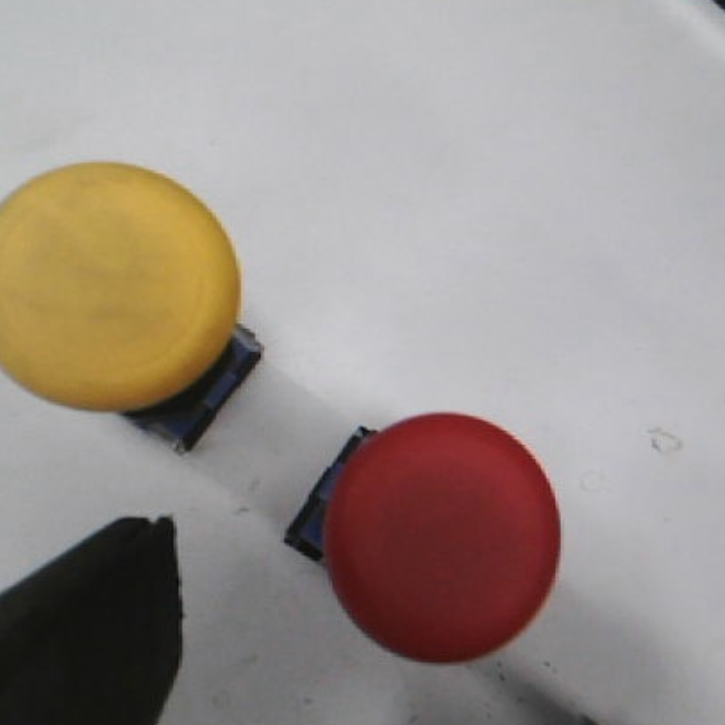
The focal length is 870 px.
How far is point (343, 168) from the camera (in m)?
0.222
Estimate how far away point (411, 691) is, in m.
0.204
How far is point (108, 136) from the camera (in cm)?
20.9
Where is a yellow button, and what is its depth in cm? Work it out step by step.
Location: (104, 283)
Edges: (103, 163), (103, 411)
Apparent size = 411 - 163 = 248 px
Real size ≈ 3.8 cm
Distance from the camera = focal length × real size / apparent size = 870 × 3.8 / 248 = 13.3 cm
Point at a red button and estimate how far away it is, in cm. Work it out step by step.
Location: (443, 534)
Edges: (386, 428), (499, 647)
Apparent size = √((499 - 386)² + (647 - 428)²) = 246 px
Real size ≈ 3.9 cm
Distance from the camera = focal length × real size / apparent size = 870 × 3.9 / 246 = 13.8 cm
